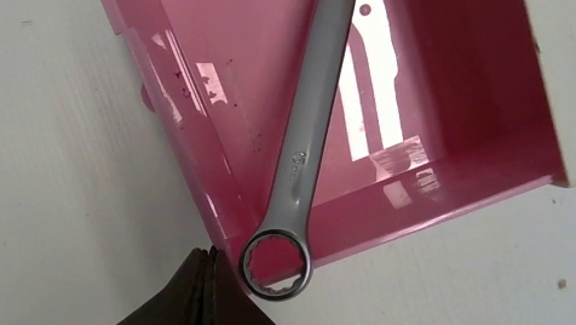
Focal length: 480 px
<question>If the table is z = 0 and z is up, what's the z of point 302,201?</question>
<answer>145 mm</answer>
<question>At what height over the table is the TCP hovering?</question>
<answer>156 mm</answer>
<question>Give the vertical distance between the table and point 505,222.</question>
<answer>0 mm</answer>
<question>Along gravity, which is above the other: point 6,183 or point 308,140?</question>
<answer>Point 308,140</answer>
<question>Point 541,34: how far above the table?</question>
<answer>160 mm</answer>
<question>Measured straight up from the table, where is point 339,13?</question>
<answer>118 mm</answer>
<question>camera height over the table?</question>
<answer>298 mm</answer>
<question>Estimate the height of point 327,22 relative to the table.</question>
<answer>119 mm</answer>
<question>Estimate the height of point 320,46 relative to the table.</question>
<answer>124 mm</answer>
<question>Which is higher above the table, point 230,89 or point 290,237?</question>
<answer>Point 290,237</answer>
